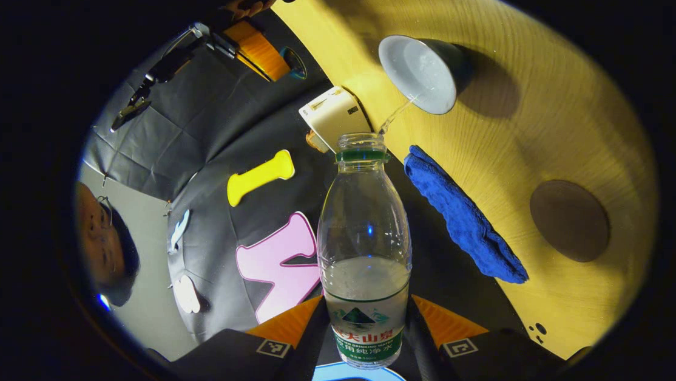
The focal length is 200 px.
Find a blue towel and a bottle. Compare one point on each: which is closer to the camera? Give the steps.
Blue towel: at (471, 230), depth ≈ 30.2 cm
Bottle: at (363, 236), depth ≈ 9.7 cm
Compare the depths: 9.7 < 30.2
Closer to the camera: bottle
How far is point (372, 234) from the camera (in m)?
0.097
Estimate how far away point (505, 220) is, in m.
0.203
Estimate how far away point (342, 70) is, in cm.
36.4
